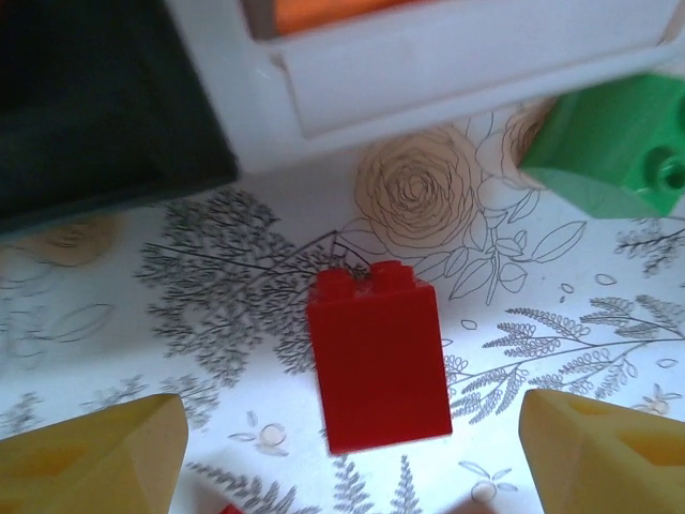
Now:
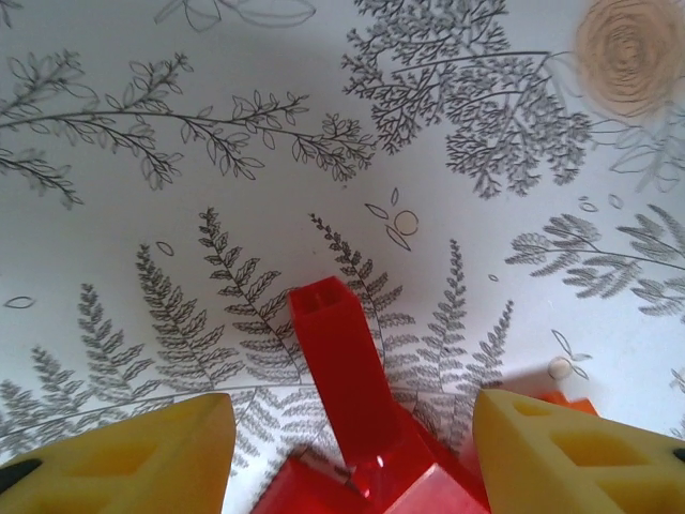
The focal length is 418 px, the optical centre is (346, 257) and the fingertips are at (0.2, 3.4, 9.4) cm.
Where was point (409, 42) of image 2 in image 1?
[202, 289]
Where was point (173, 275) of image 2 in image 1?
out of view
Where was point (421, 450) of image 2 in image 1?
out of view
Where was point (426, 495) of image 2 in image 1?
out of view
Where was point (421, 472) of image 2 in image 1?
out of view
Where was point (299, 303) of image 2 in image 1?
out of view
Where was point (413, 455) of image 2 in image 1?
out of view
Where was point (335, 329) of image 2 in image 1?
out of view
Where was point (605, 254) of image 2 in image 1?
[480, 375]
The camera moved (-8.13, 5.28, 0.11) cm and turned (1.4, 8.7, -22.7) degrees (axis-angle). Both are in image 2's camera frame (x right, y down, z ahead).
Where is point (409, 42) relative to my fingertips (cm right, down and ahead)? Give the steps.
Same point in image 1: (202, 289)
Lens distortion: small
With the camera's turn undone = (202, 289) rotated by (-1.4, -8.7, 22.7) degrees = (125, 226)
Shift in x = 125 - 409 = -284 px
Pixels from centre = 125 - 346 = -221 px
Depth = (focal length * move right - pixels from centre * move ahead) / shift = (418 * (-8.13) - (-221) * 0.11) / (-284) = (-3398.34 - (-24.31)) / (-284) = -3374.03 / (-284) = 11.9 cm
Right of the camera = (x - centre x) * depth / focal length = (409 - 346) * 11.9 / 418 = 1.8 cm
Down from the camera = (y - centre y) * depth / focal length = (42 - 257) * 11.9 / 418 = -6.1 cm
From the fingertips = (right, down, depth) - fingertips = (1.8, -6.1, 11.9) - (0.2, 3.4, 9.4) = (1.6, -9.5, 2.5) cm
Would the fingertips close on that exact spot? no
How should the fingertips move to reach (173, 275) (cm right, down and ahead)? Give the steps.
Same point in image 1: out of view, so can't triangulate
Depth by eye: about 11.4 cm
Right of the camera = (x - centre x) * depth / focal length = (173 - 346) * 11.4 / 418 = -4.7 cm
Down from the camera = (y - centre y) * depth / focal length = (275 - 257) * 11.4 / 418 = 0.5 cm
From the fingertips = (right, down, depth) - fingertips = (-4.7, 0.5, 11.4) - (0.2, 3.4, 9.4) = (-4.9, -2.9, 2.0) cm
Would the fingertips close on that exact spot? no
